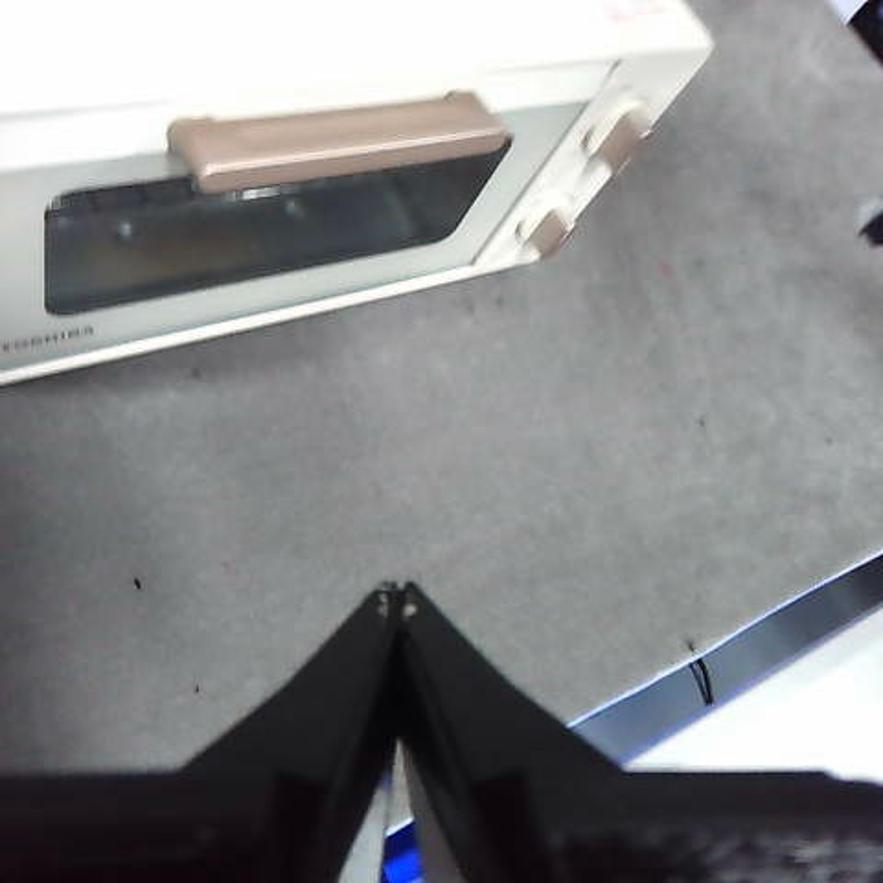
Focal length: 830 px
Prompt: How far away is the oven near x=15, y=83 from the hand's fingertips? A rough figure will do. Say it as you would aloud.
Response: Twenty-three centimetres

